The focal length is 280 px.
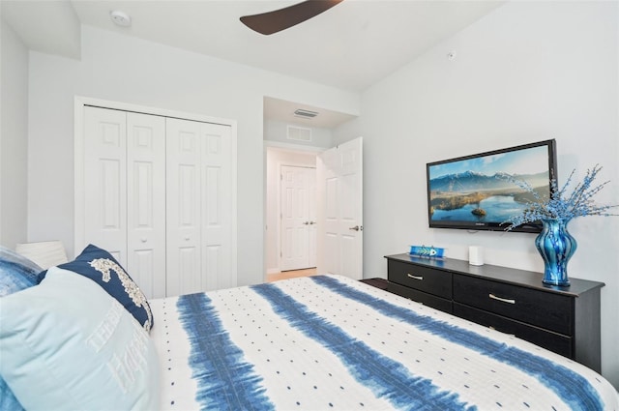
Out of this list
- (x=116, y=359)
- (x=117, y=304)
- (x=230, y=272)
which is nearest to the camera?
(x=116, y=359)

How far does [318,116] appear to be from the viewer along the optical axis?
3982 mm

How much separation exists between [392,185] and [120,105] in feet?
9.58

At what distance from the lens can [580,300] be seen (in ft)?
5.21

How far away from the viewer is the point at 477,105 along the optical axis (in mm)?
2508

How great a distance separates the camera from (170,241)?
284cm

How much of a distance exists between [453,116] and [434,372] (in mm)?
2463

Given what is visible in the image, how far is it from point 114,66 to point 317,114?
230 centimetres

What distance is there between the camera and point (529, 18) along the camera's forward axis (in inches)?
84.3

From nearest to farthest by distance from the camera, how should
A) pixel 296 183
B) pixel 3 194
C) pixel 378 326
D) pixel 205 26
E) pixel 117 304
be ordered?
pixel 117 304 < pixel 378 326 < pixel 3 194 < pixel 205 26 < pixel 296 183

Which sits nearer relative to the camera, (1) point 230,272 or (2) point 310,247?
(1) point 230,272

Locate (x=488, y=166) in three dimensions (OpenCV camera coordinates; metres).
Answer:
(1.46, -0.31, 2.31)

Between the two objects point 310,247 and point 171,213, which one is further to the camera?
point 310,247

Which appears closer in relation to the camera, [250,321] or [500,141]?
[250,321]

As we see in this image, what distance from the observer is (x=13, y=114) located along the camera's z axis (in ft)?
6.88

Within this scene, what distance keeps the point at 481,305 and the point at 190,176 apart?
280 centimetres

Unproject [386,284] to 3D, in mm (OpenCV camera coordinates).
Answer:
(801, 826, 2961)

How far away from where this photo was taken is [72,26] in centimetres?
225

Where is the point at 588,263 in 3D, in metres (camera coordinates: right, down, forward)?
(1.80, 0.38, 1.84)

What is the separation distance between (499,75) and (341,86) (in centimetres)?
188

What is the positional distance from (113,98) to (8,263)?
2.31 m

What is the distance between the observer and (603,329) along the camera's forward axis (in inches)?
70.1

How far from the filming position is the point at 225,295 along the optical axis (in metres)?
1.79
